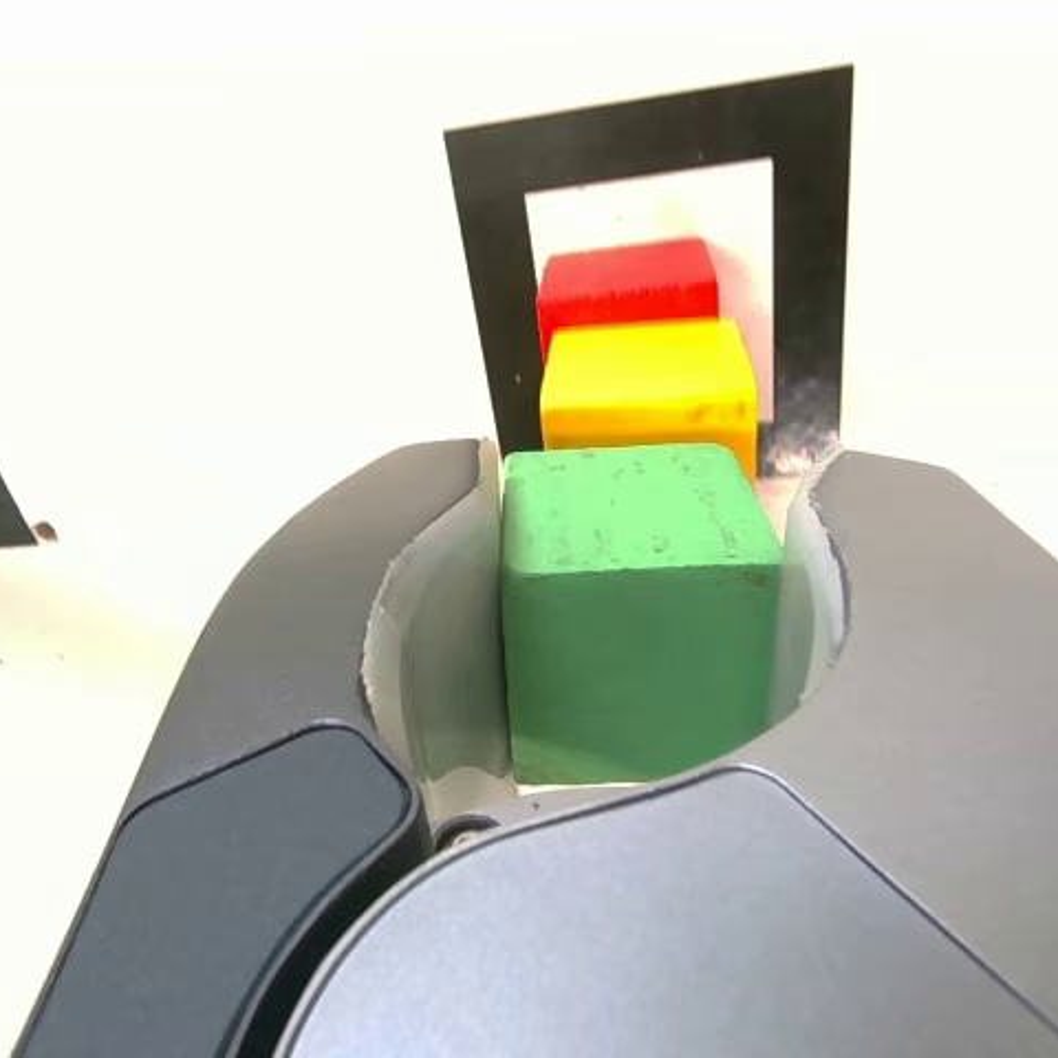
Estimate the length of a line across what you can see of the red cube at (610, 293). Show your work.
True size ~ 4.1 cm
Opposite edges: (538, 308), (717, 272)
Apparent size = sqrt((717 - 538)**2 + (308 - 272)**2) = 183 px
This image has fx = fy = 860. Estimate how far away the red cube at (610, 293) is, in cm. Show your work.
Depth = focal length * true size / apparent size = 860 * 4.1 / 183 = 19.3 cm
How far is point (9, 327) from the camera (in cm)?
25.8
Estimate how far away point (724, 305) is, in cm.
23.0
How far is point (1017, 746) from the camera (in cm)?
6.2
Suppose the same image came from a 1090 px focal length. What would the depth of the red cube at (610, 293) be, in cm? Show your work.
Depth = focal length * true size / apparent size = 1090 * 4.1 / 183 = 24.4 cm
